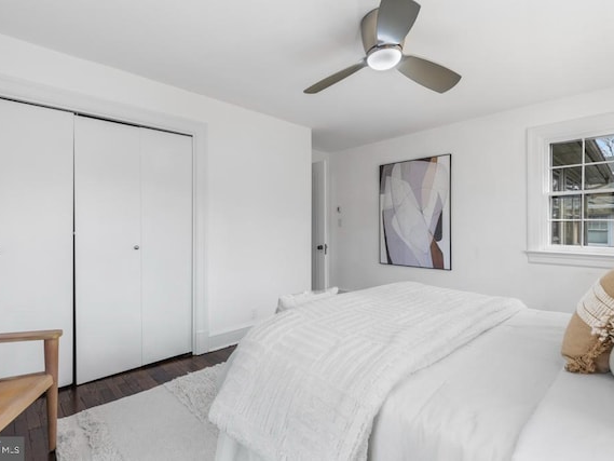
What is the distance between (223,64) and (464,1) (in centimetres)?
164

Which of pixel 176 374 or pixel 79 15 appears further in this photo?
pixel 176 374

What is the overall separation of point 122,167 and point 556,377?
9.69 ft

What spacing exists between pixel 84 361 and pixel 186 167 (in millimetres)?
1790

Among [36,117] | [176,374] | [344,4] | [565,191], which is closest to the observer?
[344,4]

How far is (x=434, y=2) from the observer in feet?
5.91

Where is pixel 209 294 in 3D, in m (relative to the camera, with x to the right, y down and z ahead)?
(-0.96, 0.63, 3.11)

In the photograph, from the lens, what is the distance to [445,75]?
2.04 meters

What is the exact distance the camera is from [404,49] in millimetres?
2260

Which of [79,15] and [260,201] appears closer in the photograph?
[79,15]

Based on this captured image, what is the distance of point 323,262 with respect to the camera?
4207 mm

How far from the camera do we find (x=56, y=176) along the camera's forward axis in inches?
89.3

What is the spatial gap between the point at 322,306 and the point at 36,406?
6.66 ft

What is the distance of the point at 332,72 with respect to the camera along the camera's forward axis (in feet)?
8.60

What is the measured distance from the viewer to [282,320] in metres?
1.52

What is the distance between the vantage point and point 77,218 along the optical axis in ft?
7.75

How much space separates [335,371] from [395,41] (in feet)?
5.60

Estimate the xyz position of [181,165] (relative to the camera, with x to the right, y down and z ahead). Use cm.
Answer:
(-117, -60, 294)

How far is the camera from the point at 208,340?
3.07 meters

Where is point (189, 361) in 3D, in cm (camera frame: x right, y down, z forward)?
(-107, 119, 287)

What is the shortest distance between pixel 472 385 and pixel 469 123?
3.50 m

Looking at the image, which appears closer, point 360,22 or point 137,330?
point 360,22

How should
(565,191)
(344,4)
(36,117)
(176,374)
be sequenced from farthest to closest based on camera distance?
(565,191), (176,374), (36,117), (344,4)
